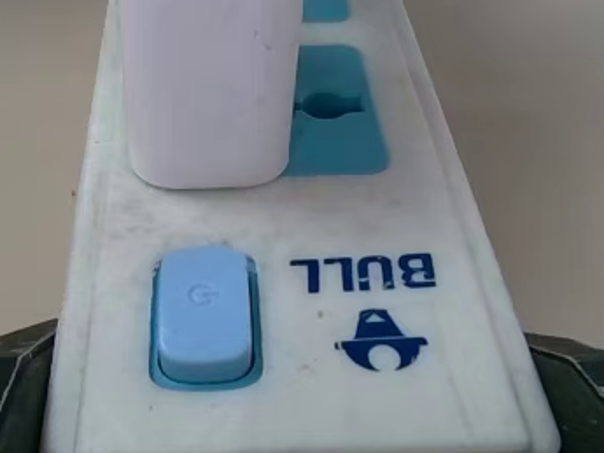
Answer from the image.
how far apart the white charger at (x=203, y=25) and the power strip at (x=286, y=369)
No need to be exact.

4cm.

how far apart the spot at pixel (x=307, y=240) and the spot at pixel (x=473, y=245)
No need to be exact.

2cm.

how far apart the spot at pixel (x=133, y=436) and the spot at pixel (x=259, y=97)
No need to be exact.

4cm.

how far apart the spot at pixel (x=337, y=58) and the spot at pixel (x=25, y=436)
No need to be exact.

8cm.

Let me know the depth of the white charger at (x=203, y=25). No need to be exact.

8cm.

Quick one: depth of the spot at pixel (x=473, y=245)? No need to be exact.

9cm.

